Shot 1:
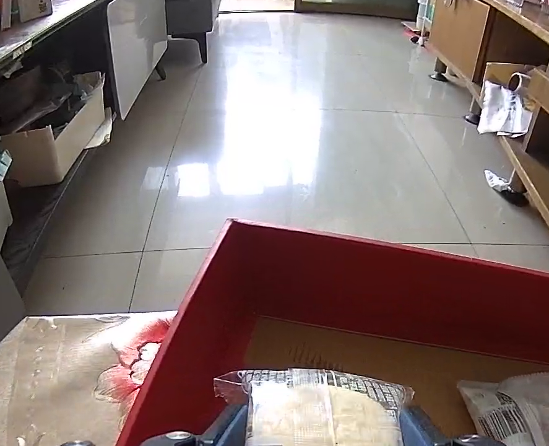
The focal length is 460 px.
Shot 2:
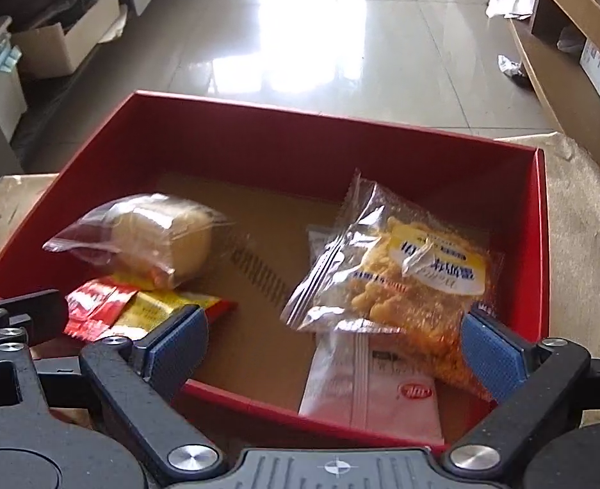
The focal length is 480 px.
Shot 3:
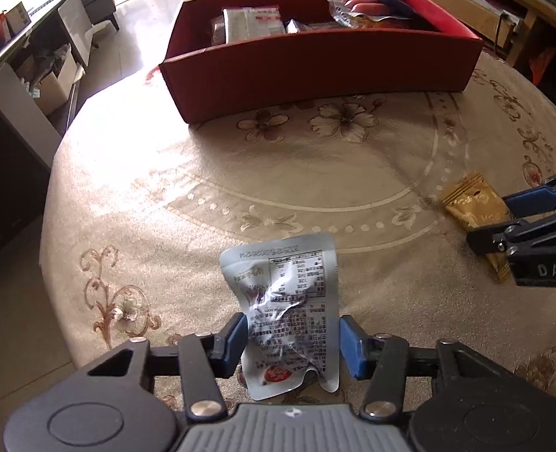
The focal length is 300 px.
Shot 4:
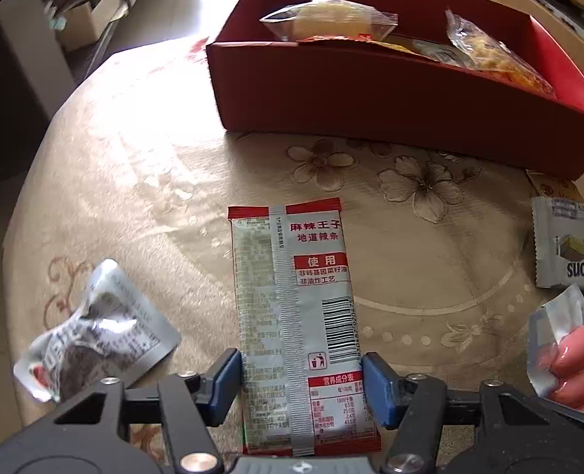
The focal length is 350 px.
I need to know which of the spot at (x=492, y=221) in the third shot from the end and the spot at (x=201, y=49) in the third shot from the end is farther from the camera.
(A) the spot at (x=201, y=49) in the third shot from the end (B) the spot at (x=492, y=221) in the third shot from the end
(A) the spot at (x=201, y=49) in the third shot from the end

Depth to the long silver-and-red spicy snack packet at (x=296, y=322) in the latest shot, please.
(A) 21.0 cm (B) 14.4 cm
(B) 14.4 cm

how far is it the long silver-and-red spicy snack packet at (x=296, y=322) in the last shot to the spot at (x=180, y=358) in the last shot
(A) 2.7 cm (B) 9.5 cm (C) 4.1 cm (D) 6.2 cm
(D) 6.2 cm

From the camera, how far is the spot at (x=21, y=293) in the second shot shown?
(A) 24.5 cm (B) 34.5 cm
(A) 24.5 cm

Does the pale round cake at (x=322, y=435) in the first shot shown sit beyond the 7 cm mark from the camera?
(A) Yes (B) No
(A) Yes

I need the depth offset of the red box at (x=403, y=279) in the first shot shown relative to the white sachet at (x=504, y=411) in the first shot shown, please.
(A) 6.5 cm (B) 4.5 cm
(B) 4.5 cm

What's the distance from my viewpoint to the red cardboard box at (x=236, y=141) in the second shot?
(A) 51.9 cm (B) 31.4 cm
(B) 31.4 cm

